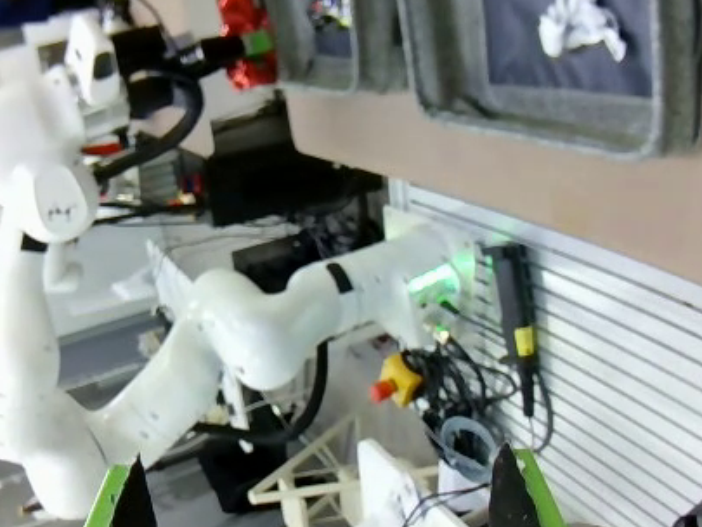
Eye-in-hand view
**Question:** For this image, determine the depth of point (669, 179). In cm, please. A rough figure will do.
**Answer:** 47

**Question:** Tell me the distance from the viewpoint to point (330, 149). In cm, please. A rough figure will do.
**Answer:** 97

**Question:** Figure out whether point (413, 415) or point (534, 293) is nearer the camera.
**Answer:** point (534, 293)

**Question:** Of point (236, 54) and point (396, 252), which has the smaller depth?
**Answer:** point (236, 54)

